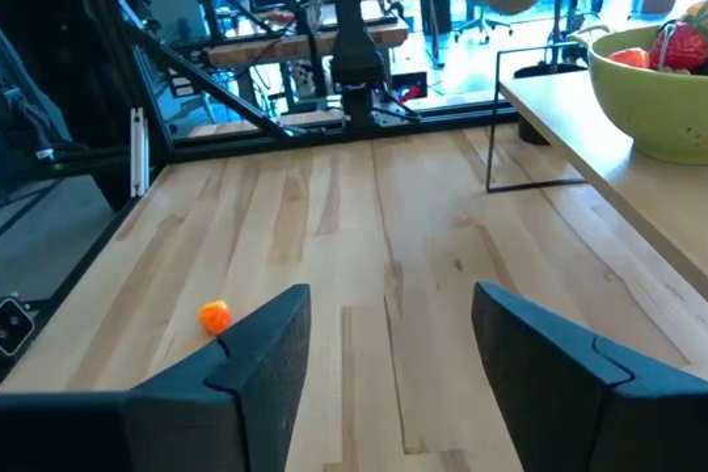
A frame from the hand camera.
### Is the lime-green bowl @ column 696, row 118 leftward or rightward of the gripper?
right

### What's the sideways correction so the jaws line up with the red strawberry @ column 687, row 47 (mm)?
right by 199 millimeters

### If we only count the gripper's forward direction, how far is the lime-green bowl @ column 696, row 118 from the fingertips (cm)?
about 15.9 centimeters

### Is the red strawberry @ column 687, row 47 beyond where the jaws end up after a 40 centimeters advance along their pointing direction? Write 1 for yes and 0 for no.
0

